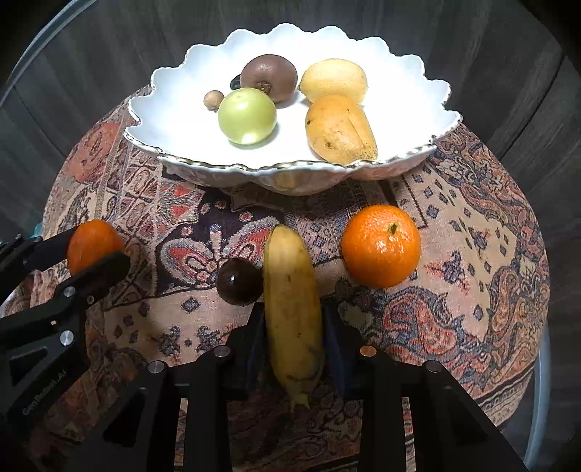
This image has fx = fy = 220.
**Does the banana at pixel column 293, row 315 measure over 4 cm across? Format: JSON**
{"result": false}

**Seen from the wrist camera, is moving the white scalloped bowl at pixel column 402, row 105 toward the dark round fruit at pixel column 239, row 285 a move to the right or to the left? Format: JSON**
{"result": "left"}

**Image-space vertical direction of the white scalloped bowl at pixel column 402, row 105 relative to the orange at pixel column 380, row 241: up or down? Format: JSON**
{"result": "up"}

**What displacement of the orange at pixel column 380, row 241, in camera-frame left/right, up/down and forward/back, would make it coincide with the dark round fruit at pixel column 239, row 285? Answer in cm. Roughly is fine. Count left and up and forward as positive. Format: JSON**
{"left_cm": 7, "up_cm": -2, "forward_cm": 1}

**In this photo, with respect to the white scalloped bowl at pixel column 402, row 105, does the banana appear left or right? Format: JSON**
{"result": "left"}

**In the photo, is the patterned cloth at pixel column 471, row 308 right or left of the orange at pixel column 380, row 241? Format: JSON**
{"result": "right"}

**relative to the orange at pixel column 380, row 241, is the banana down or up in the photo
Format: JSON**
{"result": "down"}

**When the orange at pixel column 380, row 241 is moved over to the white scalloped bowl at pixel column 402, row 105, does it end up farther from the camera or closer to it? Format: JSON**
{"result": "farther"}

